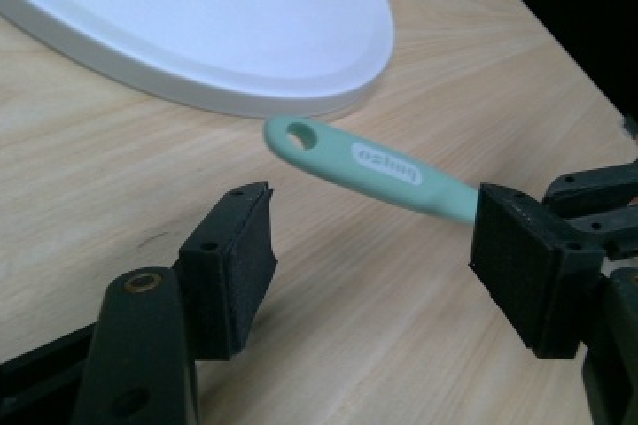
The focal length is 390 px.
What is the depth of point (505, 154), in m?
0.25
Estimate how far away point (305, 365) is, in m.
0.12
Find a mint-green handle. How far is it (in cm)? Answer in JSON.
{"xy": [348, 160], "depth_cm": 9.9}
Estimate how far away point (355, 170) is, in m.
0.10
